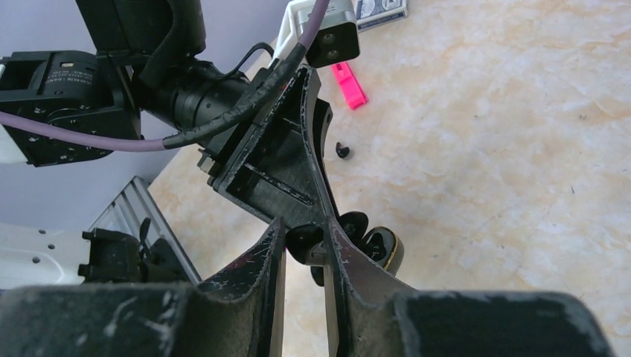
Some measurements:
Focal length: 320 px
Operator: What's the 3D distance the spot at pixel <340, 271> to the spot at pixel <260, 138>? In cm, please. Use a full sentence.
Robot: The Euclidean distance from the spot at pixel <340, 271> to the spot at pixel <260, 138> measures 13.1 centimetres.
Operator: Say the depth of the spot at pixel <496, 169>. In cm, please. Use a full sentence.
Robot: The range from the camera to the spot at pixel <496, 169> is 34.8 centimetres.
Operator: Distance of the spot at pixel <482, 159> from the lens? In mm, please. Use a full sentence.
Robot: The depth of the spot at pixel <482, 159> is 359 millimetres.
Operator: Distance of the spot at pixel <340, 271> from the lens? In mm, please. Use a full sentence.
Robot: The camera sees the spot at pixel <340, 271> at a depth of 86 millimetres.
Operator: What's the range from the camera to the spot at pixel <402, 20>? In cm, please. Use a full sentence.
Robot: From the lens, the spot at pixel <402, 20> is about 51.8 centimetres away.
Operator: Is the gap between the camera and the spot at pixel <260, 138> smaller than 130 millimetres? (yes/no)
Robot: No
